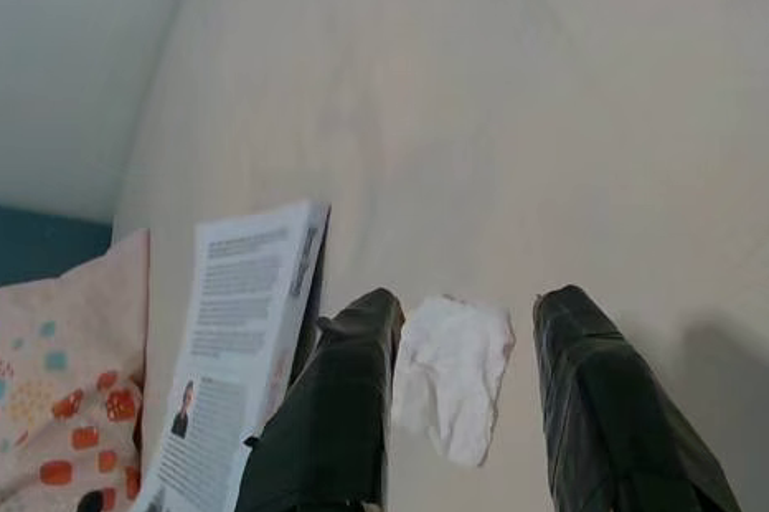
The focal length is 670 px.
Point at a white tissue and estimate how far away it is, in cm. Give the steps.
Position in the image: (454, 349)
Opposite edges: (432, 444), (466, 302)
Size in pixels = sqrt((466 - 432)**2 + (444 - 302)**2) = 146 px
Physical size ~ 4.6 cm
Distance = focal length * physical size / size in pixels = 670 * 4.6 / 146 = 21.1 cm
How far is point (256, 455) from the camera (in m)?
0.074
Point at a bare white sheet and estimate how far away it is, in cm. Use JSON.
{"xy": [619, 71], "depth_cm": 17.6}
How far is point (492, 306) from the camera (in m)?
0.206
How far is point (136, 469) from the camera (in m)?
0.733
